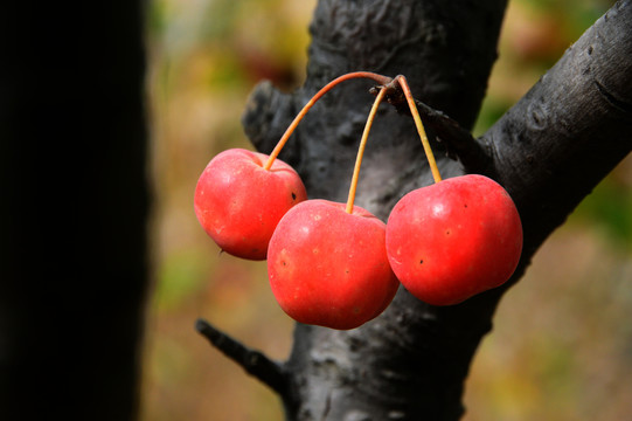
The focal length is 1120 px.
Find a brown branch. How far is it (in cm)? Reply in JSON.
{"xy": [445, 132], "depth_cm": 21.7}
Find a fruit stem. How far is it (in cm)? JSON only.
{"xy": [313, 102], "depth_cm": 21.4}
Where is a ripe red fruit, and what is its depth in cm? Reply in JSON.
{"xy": [455, 239], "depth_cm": 19.2}
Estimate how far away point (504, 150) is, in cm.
23.2
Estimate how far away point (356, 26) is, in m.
0.285
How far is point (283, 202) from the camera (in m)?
0.214
